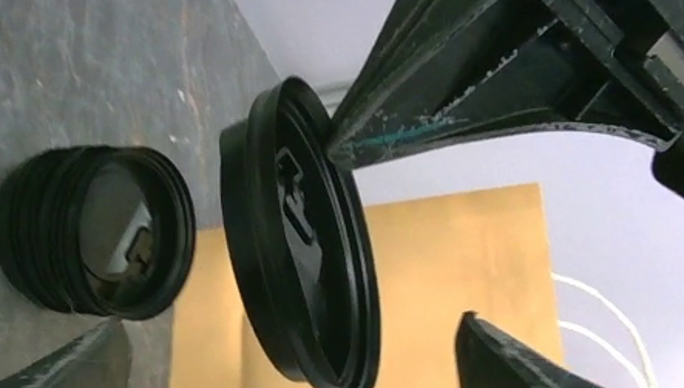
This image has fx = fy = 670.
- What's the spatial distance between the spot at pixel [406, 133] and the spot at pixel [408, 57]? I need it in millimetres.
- 25 millimeters
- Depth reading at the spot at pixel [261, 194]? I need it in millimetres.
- 158 millimeters
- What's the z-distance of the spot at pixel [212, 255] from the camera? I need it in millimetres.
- 504 millimeters
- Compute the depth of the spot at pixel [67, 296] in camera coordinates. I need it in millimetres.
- 322 millimeters
